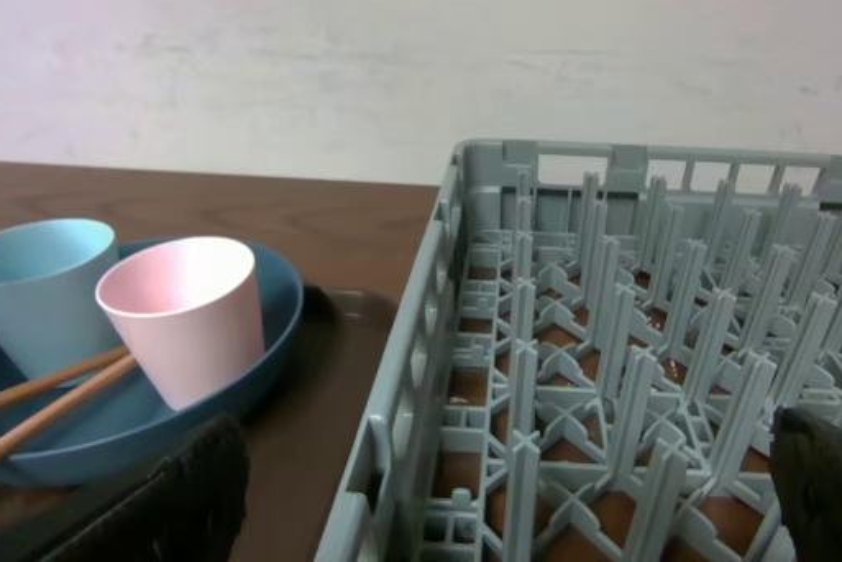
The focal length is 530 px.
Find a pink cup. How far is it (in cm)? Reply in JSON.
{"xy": [179, 291], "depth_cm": 31.0}
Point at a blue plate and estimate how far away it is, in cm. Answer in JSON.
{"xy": [117, 439], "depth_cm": 23.7}
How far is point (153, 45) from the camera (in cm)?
55.7
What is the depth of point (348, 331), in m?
0.383
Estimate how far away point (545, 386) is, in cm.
32.5
